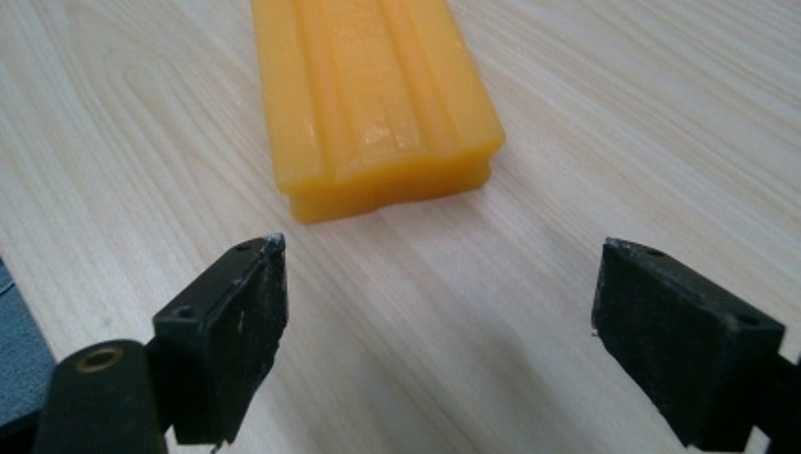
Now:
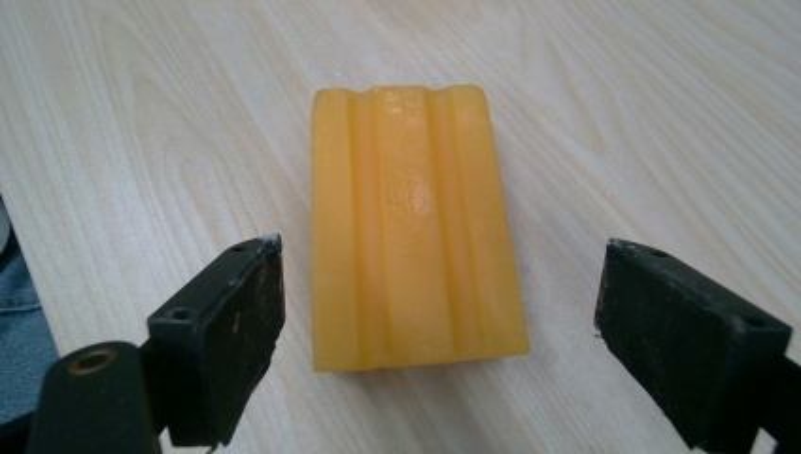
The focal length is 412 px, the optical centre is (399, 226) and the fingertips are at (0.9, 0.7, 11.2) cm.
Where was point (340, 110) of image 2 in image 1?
out of view
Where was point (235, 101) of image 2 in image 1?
[174, 12]
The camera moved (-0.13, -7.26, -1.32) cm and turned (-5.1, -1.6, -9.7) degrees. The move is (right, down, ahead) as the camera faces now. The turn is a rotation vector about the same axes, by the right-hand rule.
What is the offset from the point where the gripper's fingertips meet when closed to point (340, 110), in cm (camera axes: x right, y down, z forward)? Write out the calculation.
Same point in image 1: out of view, so can't triangulate
Depth by eye ≈ 16.0 cm
Right of the camera = (x - centre x) * depth / focal length = (340 - 399) * 16.0 / 412 = -2.3 cm
Down from the camera = (y - centre y) * depth / focal length = (110 - 226) * 16.0 / 412 = -4.5 cm
From the fingertips = (right, down, depth) - fingertips = (-2.3, -4.5, 16.0) - (0.9, 0.7, 11.2) = (-3.2, -5.2, 4.8) cm
Between the fingers? no
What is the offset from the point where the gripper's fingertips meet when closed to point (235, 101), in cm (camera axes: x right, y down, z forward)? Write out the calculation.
Same point in image 1: (174, 12)
Lens distortion: small
Corrected for the turn = (174, 12) rotated by (5.1, 1.6, 9.7) degrees = (220, -70)
Parallax in y = -70 - 101 = -171 px
Pixels from centre = -70 - 226 = -296 px
Depth = (focal length * move down - pixels from centre * move ahead) / parallax = (412 * (-7.26) - (-296) * (-1.32)) / (-171) = (-2991.12 - 390.72) / (-171) = -3381.84 / (-171) = 19.8 cm
Right of the camera ≈ -8.0 cm
Down from the camera ≈ -6.1 cm
From the fingertips = (right, down, depth) - fingertips = (-8.0, -6.1, 19.8) - (0.9, 0.7, 11.2) = (-8.9, -6.8, 8.6) cm
Between the fingers? no
